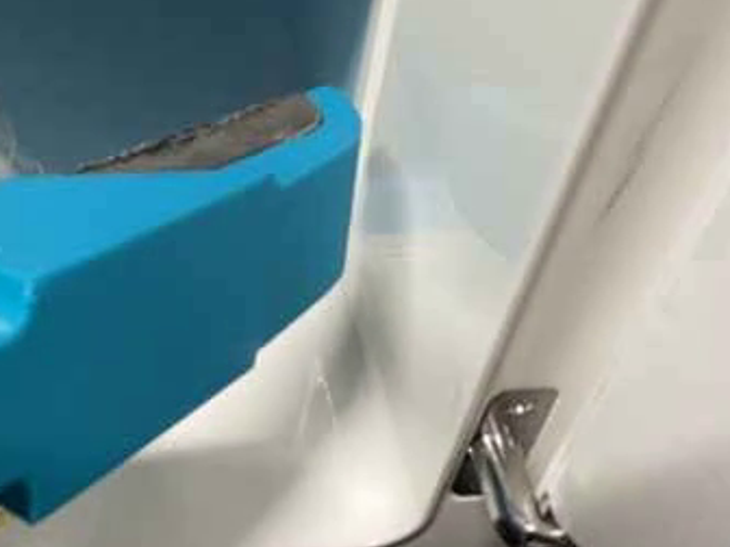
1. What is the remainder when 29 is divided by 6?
The remainder is 5.
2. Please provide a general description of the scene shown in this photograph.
A bright blue gripper finger with a rough grey pad on its upper edge extends in from the left. Behind it are smooth, pale surfaces that resemble the inside of a white cabinet or appliance. A shiny metal fitting is attached near the lower right.
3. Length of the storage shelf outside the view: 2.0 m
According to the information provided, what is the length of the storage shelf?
2.0 m
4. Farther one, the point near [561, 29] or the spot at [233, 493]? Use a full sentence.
Between the spot at [233, 493] and the point near [561, 29], the one that lies farther from the camera is the spot at [233, 493].
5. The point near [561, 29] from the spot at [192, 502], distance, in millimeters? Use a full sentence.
A string stretched from the point near [561, 29] to the spot at [192, 502] would measure 117mm.
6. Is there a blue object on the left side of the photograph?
Yes, there is a blue object on the left side.
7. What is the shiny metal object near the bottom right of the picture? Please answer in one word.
Latch
